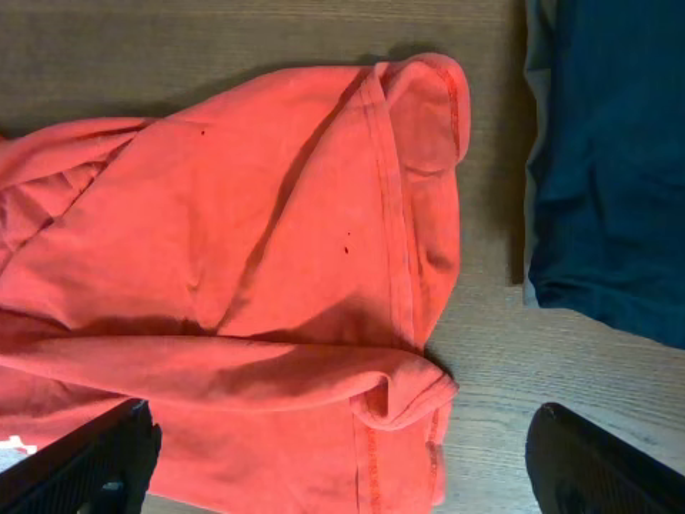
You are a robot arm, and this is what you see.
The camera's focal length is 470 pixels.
**How far am I from the cloth at column 194, row 261, measured at the fingertips?
1. 26.0 inches 2. 16.2 inches 3. 10.1 inches 4. 41.7 inches**
3. 10.1 inches

